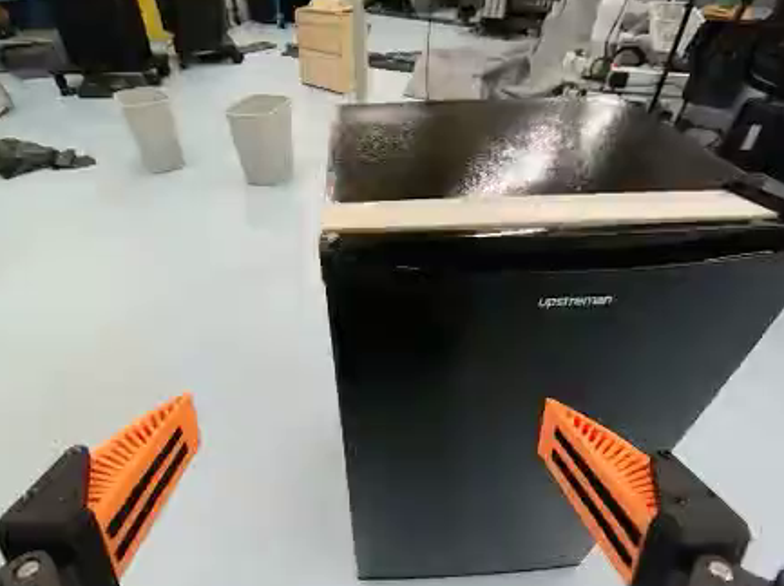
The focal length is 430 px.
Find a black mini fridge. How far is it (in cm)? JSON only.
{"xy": [556, 330], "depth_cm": 43.8}
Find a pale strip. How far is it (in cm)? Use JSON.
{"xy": [556, 210], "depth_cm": 41.1}
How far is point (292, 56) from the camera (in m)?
4.794
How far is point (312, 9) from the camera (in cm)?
306.4
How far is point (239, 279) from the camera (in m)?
1.661
